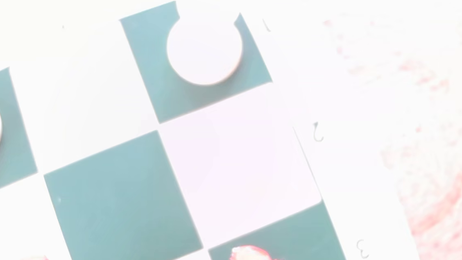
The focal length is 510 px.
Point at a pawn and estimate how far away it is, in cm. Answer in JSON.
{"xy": [204, 38], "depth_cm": 14.5}
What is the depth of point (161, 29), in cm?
15.4
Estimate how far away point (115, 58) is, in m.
0.152
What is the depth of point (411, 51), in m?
0.153
